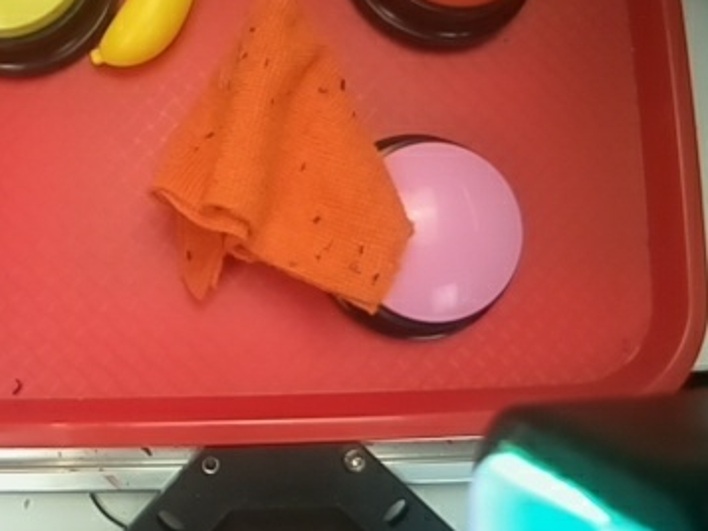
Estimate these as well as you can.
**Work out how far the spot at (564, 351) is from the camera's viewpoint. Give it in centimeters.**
~30.5 centimeters

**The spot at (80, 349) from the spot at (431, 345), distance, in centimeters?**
~15.3 centimeters

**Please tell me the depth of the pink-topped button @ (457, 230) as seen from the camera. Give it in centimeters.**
~27.0 centimeters

